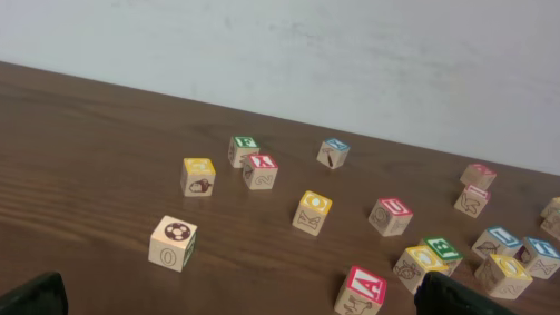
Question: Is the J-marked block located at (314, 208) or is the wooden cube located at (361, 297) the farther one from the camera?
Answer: J-marked block

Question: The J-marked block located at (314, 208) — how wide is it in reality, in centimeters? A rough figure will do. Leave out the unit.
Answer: 3

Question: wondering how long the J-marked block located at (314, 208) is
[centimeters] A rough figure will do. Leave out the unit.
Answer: 4

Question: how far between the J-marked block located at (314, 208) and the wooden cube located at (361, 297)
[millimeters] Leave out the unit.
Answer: 106

